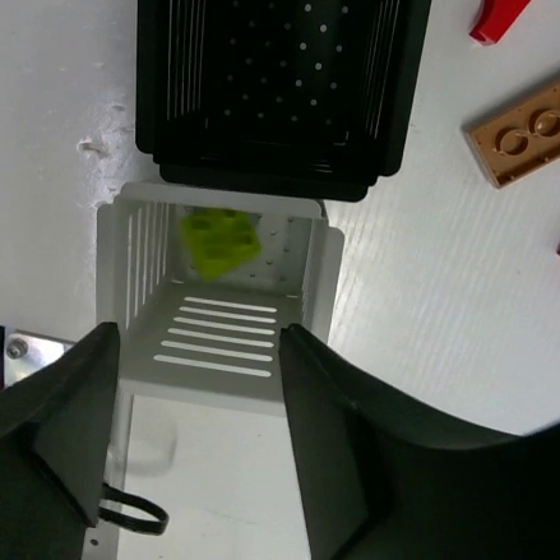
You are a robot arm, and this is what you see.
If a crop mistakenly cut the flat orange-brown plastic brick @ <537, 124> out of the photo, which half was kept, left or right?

left

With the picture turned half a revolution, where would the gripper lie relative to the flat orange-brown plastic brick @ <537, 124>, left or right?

right

